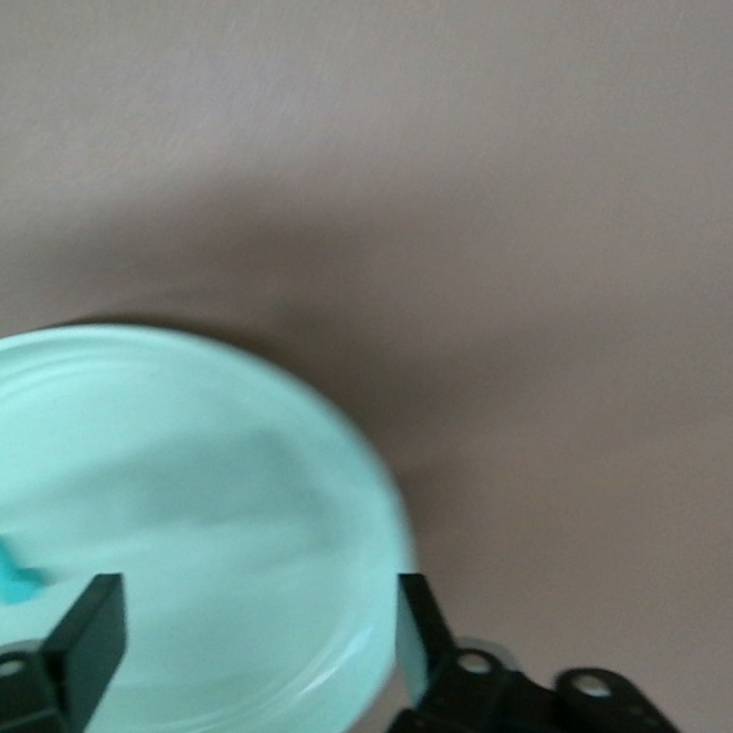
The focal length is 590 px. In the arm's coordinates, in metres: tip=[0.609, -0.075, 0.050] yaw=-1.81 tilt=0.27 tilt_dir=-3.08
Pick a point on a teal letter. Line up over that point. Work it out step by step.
Teal letter: pixel (6, 573)
Spot straight below the gripper: (257, 501)
Gap right in the picture ≈ -0.093 m
Gap up in the picture ≈ -0.025 m
Picture right, in the arm's axes = (cos(yaw), sin(yaw)) = (cos(-1.81), sin(-1.81)) = (-0.237, -0.972)
Picture up, in the arm's axes = (-sin(yaw), cos(yaw)) = (0.972, -0.237)
Move = gap right × picture right + gap up × picture up = -0.093 × (-0.237, -0.972) + (-0.025) × (0.972, -0.237) = (-0.002, 0.096) m
Target = tip + move = (0.609, -0.075) + (-0.002, 0.096) = (0.607, 0.021) m
Length of the move = √((-0.002)² + 0.096²) = 0.096 m
Already lined up (within 0.02 m)? 0.096 ≥ 0.02, so no
